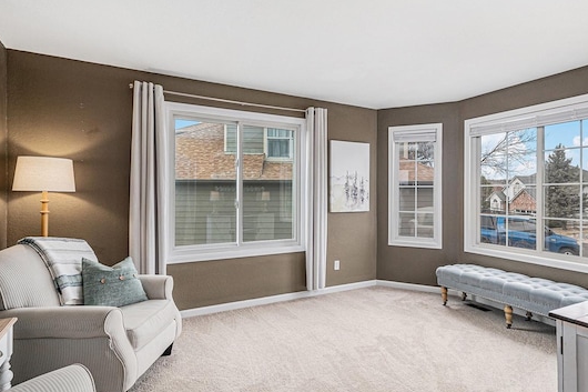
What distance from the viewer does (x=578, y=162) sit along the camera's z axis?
3399mm

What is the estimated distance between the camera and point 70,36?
292 cm

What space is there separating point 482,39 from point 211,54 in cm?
225

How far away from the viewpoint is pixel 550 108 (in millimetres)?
3535

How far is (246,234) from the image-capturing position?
4.38 m

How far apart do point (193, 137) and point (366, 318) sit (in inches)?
106

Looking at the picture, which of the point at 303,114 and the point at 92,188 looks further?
the point at 303,114

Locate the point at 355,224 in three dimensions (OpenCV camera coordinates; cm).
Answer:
(86, 40, 504)

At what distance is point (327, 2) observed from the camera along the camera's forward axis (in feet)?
7.44

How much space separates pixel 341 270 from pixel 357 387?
2490mm

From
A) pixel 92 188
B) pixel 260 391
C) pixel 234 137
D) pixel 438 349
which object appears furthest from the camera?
pixel 234 137

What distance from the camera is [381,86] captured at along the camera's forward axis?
405 cm

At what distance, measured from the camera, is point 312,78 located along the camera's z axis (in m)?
3.83

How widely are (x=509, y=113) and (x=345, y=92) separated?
1.87 metres

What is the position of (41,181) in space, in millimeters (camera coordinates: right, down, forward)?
(-1924, -112, 2907)

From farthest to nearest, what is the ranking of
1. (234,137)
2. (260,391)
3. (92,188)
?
(234,137) > (92,188) > (260,391)

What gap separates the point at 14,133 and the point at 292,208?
9.31ft

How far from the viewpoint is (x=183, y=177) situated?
4020 mm

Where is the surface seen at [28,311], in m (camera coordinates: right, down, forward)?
(-1.55, 0.67, 2.23)

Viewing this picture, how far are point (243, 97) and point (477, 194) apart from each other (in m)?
3.09

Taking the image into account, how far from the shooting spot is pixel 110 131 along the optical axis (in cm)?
360

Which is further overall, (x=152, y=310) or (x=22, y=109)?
(x=22, y=109)
